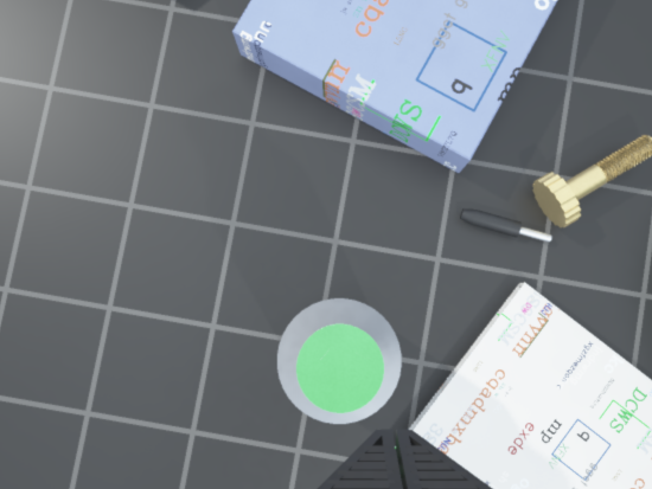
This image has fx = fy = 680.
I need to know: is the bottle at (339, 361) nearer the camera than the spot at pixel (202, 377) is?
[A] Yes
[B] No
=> A
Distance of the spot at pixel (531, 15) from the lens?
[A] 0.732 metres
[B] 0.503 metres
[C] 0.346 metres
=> C
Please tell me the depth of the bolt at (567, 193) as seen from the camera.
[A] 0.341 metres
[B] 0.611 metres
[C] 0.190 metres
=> A
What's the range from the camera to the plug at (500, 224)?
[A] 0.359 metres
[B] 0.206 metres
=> A
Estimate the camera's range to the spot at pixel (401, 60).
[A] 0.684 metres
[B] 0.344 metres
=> B
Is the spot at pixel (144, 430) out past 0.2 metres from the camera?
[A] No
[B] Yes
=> B
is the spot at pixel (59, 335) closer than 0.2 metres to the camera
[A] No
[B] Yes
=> A
